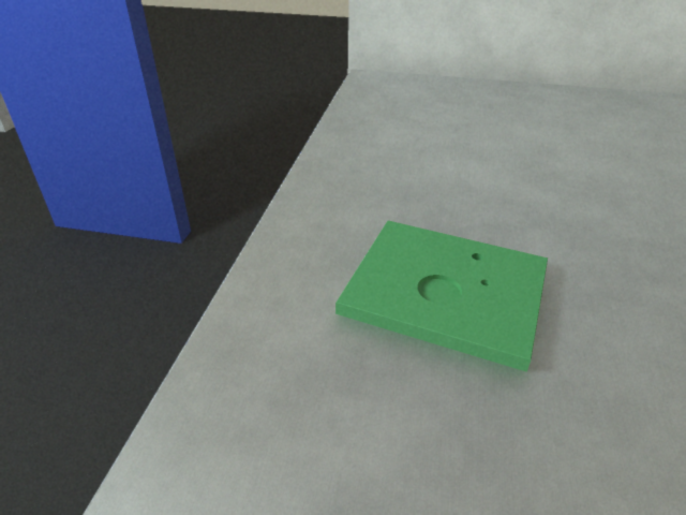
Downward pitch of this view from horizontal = 38°
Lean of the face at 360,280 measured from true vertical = 90°
